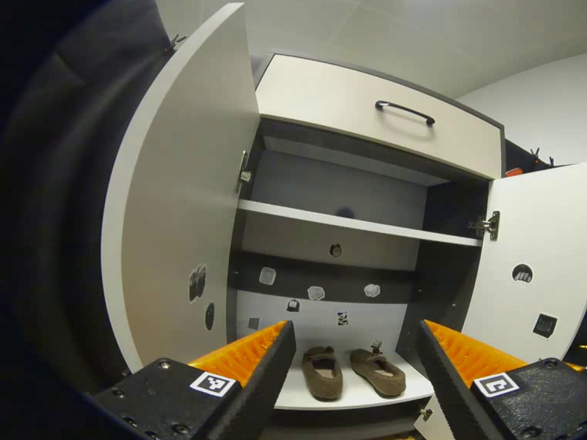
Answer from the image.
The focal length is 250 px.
Looking at this photo, is the spot at (x=488, y=380) or the spot at (x=479, y=129) farther from where the picture was taken? the spot at (x=479, y=129)
distance camera the black handle seen at (x=405, y=111) approx. 0.431 meters
Work out how far the spot at (x=366, y=216) is from the camera's viewpoint. approx. 0.705 meters
How far away does the spot at (x=495, y=380) sit from the point where this was shot? approx. 0.052 meters
Guess how far the spot at (x=464, y=388) is from the lens. approx. 0.058 meters
Report the depth value at the spot at (x=250, y=255). approx. 0.673 meters
Looking at this photo, what's the depth of the spot at (x=409, y=336)? approx. 0.652 meters
